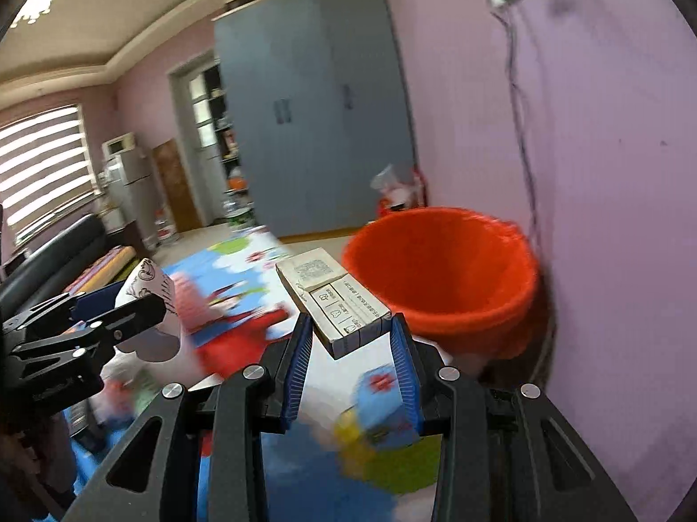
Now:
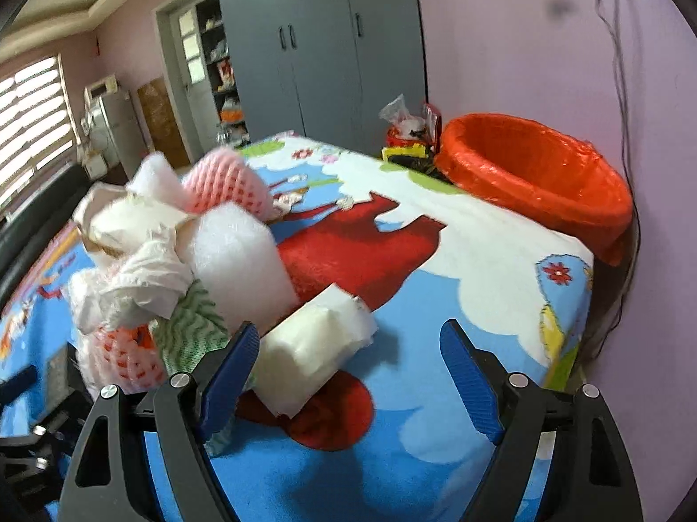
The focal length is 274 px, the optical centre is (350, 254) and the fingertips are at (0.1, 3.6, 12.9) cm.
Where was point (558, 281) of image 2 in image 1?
[376, 389]
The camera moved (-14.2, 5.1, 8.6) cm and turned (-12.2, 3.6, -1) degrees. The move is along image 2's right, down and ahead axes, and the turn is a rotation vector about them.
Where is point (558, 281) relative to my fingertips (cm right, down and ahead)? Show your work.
In image 1: (376, 389)
Lens distortion: too large to triangulate
Depth ≈ 15.4 cm
Right of the camera ≈ 14.8 cm
Down from the camera ≈ 2.0 cm
From the fingertips = (right, down, depth) - fingertips = (14.8, 2.0, 15.4) - (0.1, 3.6, 12.9) = (14.7, -1.6, 2.5) cm
If I closed now, would that point be between the fingertips? no
